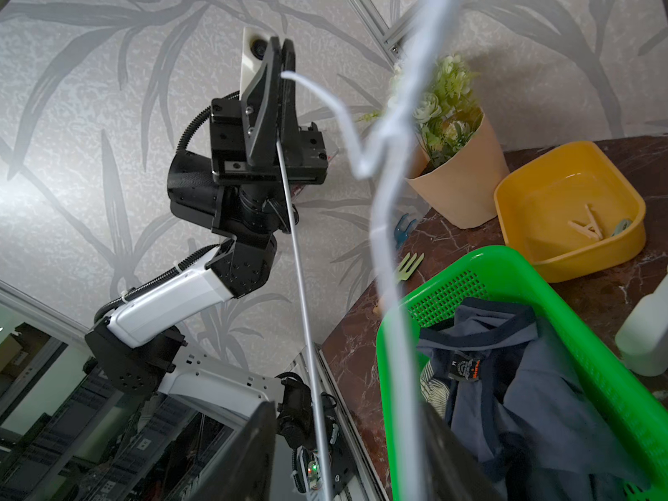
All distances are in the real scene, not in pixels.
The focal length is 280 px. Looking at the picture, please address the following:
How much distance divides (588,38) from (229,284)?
2.188 ft

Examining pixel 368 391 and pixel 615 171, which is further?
pixel 368 391

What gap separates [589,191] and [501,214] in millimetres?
141

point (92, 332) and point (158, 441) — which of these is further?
point (158, 441)

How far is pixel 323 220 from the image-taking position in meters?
0.814

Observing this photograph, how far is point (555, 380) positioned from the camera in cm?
28.8

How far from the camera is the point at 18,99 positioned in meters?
0.578

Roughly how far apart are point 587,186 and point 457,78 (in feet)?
0.961

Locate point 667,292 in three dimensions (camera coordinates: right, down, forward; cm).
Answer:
(35.9, 4.2, 29.0)

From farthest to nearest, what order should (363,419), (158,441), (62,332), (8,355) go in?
(158,441) > (8,355) > (62,332) > (363,419)

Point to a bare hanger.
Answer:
[388,304]

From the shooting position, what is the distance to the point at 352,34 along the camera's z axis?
73.7 cm

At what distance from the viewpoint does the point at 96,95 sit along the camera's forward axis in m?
0.612

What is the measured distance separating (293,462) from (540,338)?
0.531 meters

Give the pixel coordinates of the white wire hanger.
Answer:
(388, 269)

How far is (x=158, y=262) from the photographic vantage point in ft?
2.335

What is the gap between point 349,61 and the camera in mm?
748

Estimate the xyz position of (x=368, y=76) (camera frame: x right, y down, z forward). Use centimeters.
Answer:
(9.4, -44.4, 76.9)

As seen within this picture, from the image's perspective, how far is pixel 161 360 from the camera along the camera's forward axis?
427 millimetres
